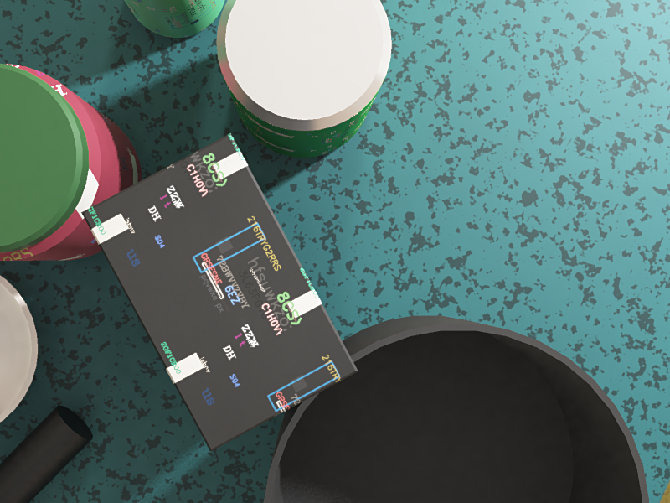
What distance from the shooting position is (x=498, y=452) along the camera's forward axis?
19.03 inches

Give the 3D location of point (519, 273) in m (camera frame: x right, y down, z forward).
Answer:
(0.101, 0.012, 0.489)

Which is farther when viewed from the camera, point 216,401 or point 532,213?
point 532,213

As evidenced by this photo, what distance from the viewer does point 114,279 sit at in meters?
0.48

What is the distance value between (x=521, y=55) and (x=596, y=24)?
0.04 metres

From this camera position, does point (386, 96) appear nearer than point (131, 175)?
No

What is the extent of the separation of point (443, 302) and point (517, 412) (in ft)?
0.23

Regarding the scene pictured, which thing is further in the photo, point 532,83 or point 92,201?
point 532,83

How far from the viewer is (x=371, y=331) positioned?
449 mm

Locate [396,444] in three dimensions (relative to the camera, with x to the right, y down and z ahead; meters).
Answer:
(0.033, 0.104, 0.481)

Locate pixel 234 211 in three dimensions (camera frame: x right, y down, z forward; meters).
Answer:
(-0.035, -0.014, 0.311)

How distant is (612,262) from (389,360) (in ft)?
0.44

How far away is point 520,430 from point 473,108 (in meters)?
0.18

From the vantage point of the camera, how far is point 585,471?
465mm

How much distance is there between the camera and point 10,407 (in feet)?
1.49

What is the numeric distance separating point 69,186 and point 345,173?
0.17m

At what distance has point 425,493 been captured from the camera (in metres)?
0.48

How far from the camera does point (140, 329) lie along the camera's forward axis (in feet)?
1.57

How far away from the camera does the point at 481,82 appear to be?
48.8cm

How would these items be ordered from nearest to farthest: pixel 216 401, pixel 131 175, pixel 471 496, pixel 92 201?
1. pixel 216 401
2. pixel 92 201
3. pixel 131 175
4. pixel 471 496

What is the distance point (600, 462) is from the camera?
1.448ft

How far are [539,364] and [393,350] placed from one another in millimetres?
77

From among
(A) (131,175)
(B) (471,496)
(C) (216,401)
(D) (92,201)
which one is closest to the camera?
(C) (216,401)
